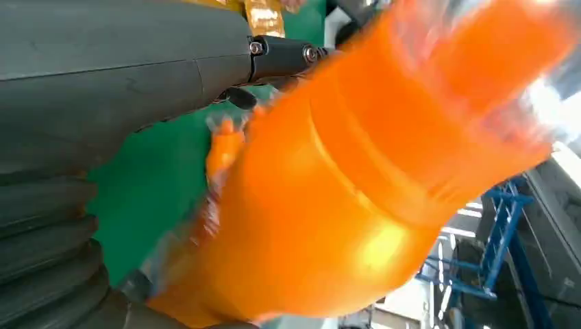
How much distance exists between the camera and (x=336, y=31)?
92.8cm

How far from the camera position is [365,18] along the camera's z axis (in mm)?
830

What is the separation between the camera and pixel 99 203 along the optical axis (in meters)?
0.297

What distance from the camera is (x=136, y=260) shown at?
351 millimetres
